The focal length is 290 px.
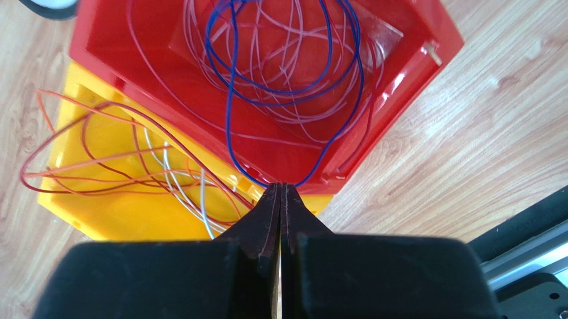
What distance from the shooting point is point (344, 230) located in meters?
0.249

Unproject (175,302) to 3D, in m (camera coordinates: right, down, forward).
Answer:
(-0.011, 0.015, 0.030)

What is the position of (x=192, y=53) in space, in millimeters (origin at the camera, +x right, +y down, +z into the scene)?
(-64, -76, 208)

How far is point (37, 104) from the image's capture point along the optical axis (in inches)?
10.94

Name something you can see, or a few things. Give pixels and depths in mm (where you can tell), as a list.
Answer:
- red cable [24, 169]
- adjoining yellow bin [133, 219]: 228 mm
- white cable [175, 179]

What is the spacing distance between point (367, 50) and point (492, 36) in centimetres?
7.5

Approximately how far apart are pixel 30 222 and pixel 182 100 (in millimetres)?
327

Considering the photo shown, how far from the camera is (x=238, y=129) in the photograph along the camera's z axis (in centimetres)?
18.1

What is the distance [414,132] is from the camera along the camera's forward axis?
0.206 m

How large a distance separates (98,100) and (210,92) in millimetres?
67

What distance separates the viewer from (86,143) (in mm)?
196

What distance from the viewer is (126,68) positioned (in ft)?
0.519

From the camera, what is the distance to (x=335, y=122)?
0.210 m

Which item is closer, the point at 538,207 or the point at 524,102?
the point at 524,102

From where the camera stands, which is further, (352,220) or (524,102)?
(352,220)

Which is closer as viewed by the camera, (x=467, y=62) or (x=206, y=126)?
(x=206, y=126)

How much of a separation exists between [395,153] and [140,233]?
0.676 feet

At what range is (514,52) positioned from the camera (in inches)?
6.90
